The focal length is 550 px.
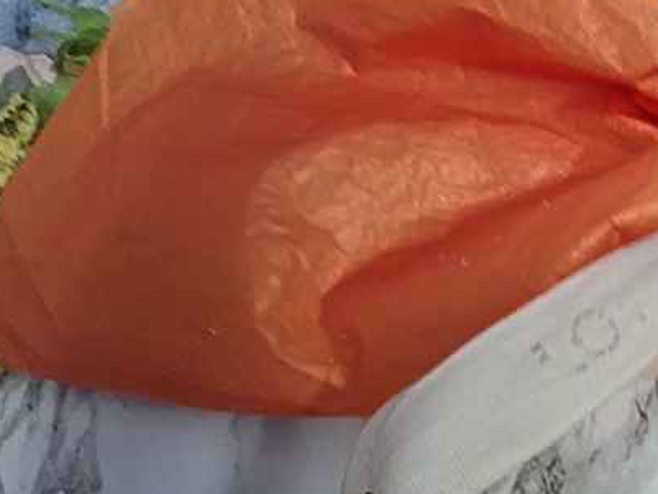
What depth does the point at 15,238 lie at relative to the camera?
0.579 feet

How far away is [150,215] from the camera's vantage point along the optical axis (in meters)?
0.165

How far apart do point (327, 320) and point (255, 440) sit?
68mm

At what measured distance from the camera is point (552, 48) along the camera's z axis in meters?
0.152

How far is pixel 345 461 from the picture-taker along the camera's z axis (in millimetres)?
171

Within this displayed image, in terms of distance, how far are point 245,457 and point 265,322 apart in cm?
6.5

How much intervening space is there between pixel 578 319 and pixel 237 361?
0.090 metres

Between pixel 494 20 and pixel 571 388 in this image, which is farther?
pixel 494 20

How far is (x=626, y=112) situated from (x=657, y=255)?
0.216 feet

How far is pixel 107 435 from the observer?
0.681 ft

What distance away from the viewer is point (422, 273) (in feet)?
0.468

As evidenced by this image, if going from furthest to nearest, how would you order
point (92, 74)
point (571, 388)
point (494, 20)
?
point (92, 74), point (494, 20), point (571, 388)

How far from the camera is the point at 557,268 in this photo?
0.412ft

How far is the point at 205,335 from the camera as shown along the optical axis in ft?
0.500

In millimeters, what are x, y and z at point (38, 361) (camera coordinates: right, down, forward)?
(-108, 43, 185)

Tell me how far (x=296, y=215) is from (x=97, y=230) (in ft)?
0.219

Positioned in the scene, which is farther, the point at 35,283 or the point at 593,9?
the point at 35,283

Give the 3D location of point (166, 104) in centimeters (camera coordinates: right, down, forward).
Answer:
(-5.7, -4.9, 18.3)

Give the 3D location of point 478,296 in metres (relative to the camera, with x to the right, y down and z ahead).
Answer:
(0.037, 0.012, 0.132)

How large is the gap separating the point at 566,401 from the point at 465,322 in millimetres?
35

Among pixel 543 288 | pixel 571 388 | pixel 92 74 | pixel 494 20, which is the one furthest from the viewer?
pixel 92 74

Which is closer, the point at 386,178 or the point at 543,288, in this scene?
the point at 543,288

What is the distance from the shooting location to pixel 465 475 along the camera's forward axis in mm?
99
